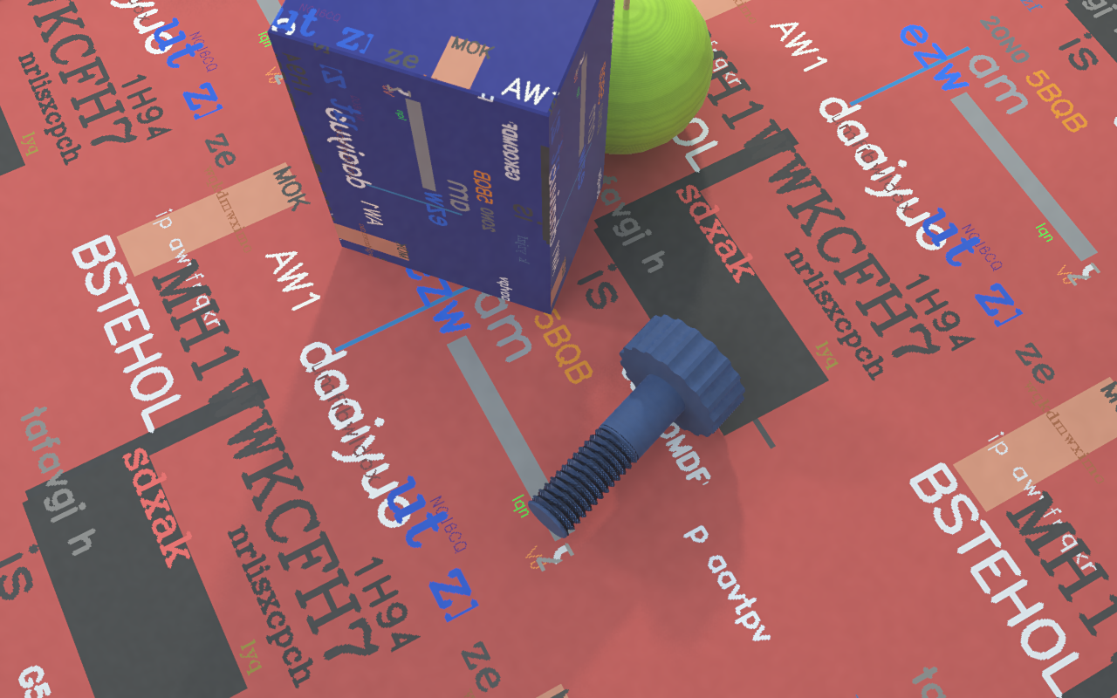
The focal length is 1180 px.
Q: Are the camera and the box at (455, 131) separated by more than 90 centimetres?
A: no
Q: What's the distance to the bolt at (661, 397) from the camera position (cm)?
A: 44.5 centimetres
Q: Is point (636, 113) less than 40 centimetres from the camera?
A: no
Q: Is point (401, 240) less than 100 centimetres out from the lens?
A: yes
Q: What's the z-distance of point (644, 427) from the camera (cm)?
A: 44.2 centimetres
Q: Is point (591, 109) nearer to the point the photo was taken from than point (401, 261)?
A: yes
Q: Give an estimate of the distance between the bolt at (661, 397) and the box at (455, 131). (Unit: cm)
A: 12.8 centimetres
